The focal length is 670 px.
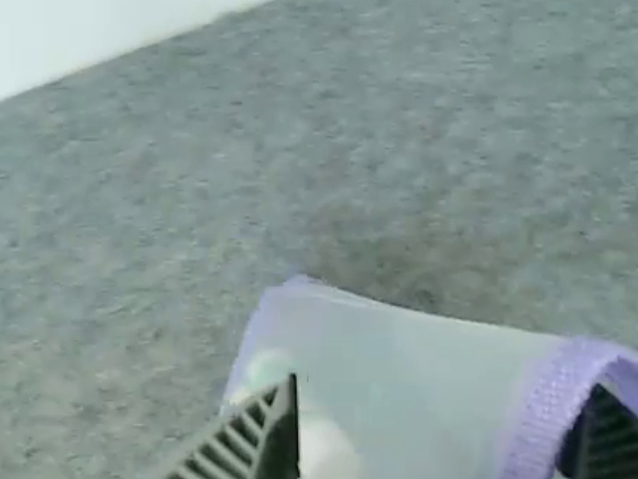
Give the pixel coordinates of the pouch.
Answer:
[400, 420]

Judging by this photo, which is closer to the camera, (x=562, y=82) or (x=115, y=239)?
(x=115, y=239)

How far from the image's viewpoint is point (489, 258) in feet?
1.216

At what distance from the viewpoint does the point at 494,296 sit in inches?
14.09

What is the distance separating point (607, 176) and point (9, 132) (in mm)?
363

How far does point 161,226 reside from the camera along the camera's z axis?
38.9cm

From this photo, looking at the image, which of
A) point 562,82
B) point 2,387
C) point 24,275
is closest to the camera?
point 2,387

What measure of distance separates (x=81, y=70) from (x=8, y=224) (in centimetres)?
12.1

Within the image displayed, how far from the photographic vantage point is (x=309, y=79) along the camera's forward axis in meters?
0.449

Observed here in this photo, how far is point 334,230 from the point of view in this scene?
0.384 meters

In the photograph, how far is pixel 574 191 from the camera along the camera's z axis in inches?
15.49

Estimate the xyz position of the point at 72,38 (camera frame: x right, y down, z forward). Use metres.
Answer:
(-0.153, -0.124, 0.438)

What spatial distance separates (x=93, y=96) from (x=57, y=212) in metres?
0.090

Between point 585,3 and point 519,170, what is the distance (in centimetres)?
16.3

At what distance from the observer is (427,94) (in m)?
0.439

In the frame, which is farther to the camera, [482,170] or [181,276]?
[482,170]

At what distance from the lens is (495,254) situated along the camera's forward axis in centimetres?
37.2

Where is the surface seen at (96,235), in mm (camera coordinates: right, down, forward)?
(-125, -2, 387)
